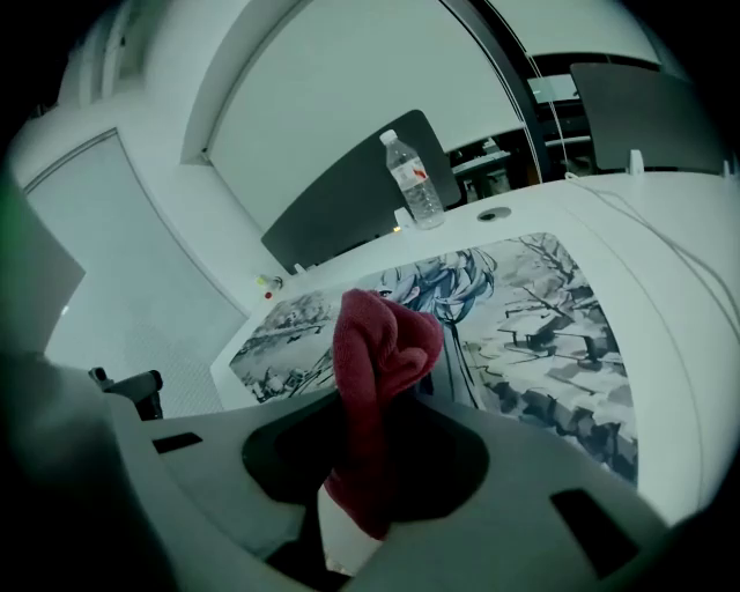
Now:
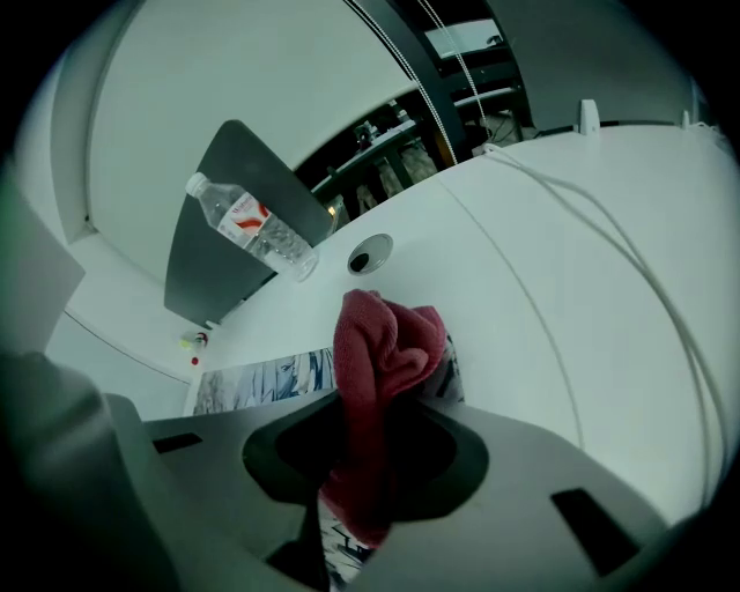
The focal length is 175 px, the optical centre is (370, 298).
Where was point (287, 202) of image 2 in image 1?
[437, 174]
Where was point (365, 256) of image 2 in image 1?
[492, 214]
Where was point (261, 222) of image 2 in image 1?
[425, 177]
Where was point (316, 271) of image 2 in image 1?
[445, 224]
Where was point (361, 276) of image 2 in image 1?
[491, 222]
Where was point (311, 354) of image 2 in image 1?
[459, 252]
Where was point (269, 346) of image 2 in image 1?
[403, 259]
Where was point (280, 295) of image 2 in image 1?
[405, 238]
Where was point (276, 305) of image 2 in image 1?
[403, 243]
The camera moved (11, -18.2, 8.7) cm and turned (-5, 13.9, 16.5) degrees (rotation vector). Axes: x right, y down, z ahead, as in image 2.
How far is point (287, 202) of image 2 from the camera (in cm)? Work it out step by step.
Same point in image 1: (437, 174)
Lens distortion: too large to triangulate
Depth by eye: about 23.5 cm
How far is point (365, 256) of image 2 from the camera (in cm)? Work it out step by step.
Same point in image 1: (492, 214)
Lens distortion: too large to triangulate
Depth by eye: about 21.6 cm
